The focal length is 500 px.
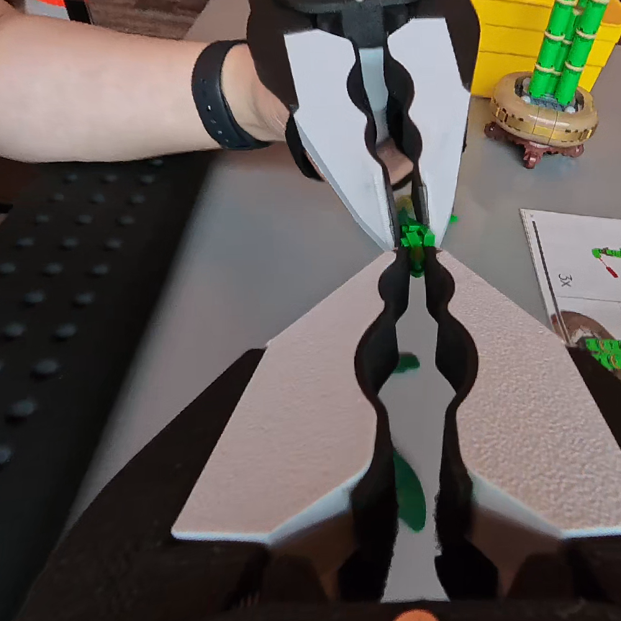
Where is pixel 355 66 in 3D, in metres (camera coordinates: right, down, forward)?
(0.019, -0.091, 0.185)

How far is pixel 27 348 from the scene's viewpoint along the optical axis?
272 millimetres

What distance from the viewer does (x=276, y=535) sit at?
0.221 ft

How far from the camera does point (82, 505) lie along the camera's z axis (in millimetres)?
245

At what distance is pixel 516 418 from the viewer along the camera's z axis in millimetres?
75

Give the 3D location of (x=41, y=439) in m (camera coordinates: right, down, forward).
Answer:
(-0.105, 0.053, 0.241)

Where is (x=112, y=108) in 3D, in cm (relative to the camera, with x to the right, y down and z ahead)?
(-11.4, -12.5, 34.1)

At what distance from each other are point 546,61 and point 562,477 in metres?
0.424

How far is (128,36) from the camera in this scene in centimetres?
35.2

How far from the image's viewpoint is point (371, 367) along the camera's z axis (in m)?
0.098

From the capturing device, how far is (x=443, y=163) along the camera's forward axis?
0.527 feet

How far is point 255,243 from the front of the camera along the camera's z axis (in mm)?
356

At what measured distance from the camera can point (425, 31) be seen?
186 millimetres
